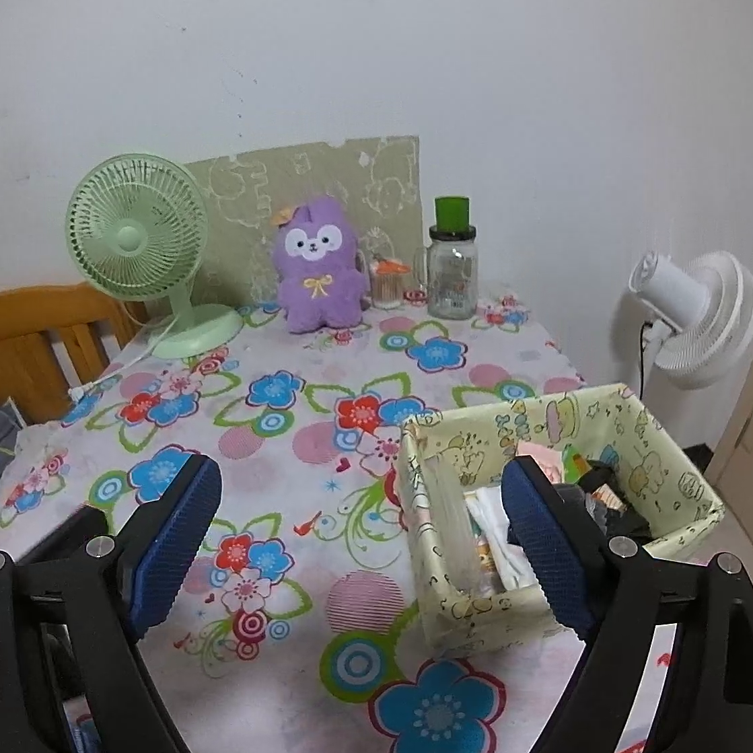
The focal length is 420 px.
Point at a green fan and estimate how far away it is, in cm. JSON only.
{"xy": [136, 215], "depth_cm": 46.1}
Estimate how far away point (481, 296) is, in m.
0.703
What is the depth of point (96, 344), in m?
0.768
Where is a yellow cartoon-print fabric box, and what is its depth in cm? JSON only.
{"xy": [470, 446], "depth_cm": 30.1}
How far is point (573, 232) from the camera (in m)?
0.708
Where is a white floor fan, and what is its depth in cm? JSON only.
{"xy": [705, 306], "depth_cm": 56.3}
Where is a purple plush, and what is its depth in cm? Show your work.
Pixel: (320, 291)
Opposite edges: (276, 268), (355, 259)
Span in the image = √((355 − 276)² + (268 − 259)²) = 80 px
True span ≈ 12.5 cm
Distance = focal length × true span ÷ span in the image = 420 × 12.5 ÷ 80 = 65.6 cm
